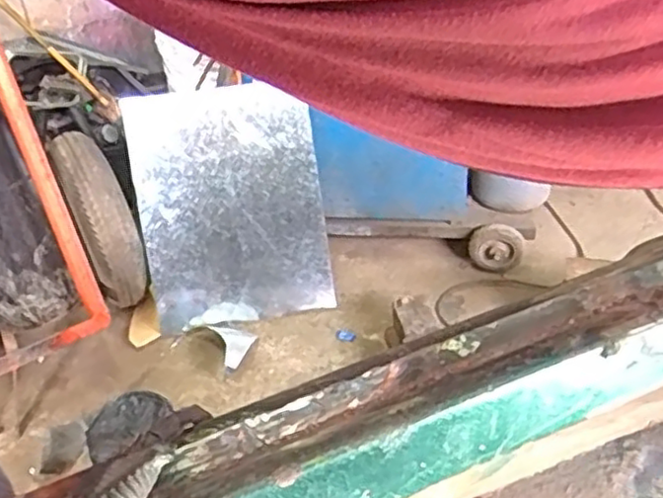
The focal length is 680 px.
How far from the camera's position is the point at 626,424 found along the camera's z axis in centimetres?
48.3

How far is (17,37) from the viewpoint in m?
2.192

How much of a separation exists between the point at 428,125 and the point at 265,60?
2.53 inches

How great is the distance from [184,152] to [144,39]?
2.891 feet

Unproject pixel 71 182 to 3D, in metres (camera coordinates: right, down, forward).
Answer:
(-0.653, -0.169, 1.695)

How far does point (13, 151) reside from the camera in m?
1.508

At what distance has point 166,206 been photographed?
70.45 inches

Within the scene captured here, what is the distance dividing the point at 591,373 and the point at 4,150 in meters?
1.522

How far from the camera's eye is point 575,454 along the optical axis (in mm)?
476

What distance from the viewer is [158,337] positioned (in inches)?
73.82

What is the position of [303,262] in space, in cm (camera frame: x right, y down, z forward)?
(-7.7, 3.3, 183.3)

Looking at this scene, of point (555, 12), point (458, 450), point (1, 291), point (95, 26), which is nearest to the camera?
point (555, 12)

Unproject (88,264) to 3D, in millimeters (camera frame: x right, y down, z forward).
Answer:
(-577, 34, 1614)

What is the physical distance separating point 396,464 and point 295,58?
5.65 inches

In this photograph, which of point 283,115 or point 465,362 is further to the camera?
point 283,115

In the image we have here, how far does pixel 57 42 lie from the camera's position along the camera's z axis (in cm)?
228.6

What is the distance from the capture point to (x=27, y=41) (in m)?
2.194

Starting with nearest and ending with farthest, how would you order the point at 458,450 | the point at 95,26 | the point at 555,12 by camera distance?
the point at 555,12 < the point at 458,450 < the point at 95,26

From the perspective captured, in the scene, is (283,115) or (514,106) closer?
(514,106)

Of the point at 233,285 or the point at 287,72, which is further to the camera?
the point at 233,285

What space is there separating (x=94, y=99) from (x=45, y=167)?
0.735m

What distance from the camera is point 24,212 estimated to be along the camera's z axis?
1.554m

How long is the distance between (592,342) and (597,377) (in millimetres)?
14
